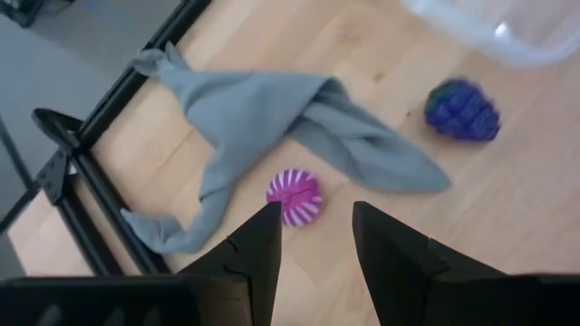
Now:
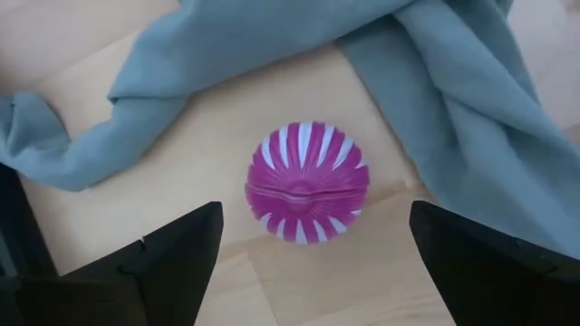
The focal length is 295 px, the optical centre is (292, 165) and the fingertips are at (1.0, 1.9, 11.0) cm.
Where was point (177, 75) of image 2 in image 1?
[225, 175]
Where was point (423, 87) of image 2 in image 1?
[329, 137]
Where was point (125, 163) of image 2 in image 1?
[214, 226]
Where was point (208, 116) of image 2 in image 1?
[244, 190]
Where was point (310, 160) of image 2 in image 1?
[285, 183]
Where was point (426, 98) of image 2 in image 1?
[331, 141]
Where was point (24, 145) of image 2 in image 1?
[167, 237]
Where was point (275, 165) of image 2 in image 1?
[272, 192]
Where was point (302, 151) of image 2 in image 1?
[281, 181]
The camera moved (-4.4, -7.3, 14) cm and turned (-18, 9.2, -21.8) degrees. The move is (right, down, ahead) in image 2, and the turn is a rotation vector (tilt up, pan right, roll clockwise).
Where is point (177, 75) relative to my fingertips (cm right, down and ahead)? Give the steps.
Same point in image 1: (225, 175)
Lens distortion: small, but there's too little parallax to triangulate reliably
Depth ≈ 13.4 cm
Right of the camera = (x - centre x) · depth / focal length = (177 - 292) · 13.4 / 295 = -5.2 cm
Down from the camera = (y - centre y) · depth / focal length = (75 - 165) · 13.4 / 295 = -4.1 cm
From the fingertips = (right, down, depth) - fingertips = (-5.2, -4.1, 13.4) - (1.0, 1.9, 11.0) = (-6.2, -6.0, 2.4) cm
Between the fingers? no
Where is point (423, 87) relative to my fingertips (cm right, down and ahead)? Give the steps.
Same point in image 1: (329, 137)
Lens distortion: small
Corrected for the turn = (329, 137) rotated by (18, -9.2, 21.8) degrees = (310, 49)
Disparity in x = 310 - 423 = -113 px
Pixels from centre = 310 - 292 = 18 px
Depth = (focal length · move right - pixels from centre · move ahead) / disparity = (295 · (-4.4) - 18 · 14) / (-113) = (-1298 - 252) / (-113) = -1550 / (-113) = 13.7 cm
Right of the camera = (x - centre x) · depth / focal length = (423 - 292) · 13.7 / 295 = 6.1 cm
Down from the camera = (y - centre y) · depth / focal length = (87 - 165) · 13.7 / 295 = -3.6 cm
From the fingertips = (right, down, depth) - fingertips = (6.1, -3.6, 13.7) - (1.0, 1.9, 11.0) = (5.1, -5.5, 2.7) cm
Between the fingers? no
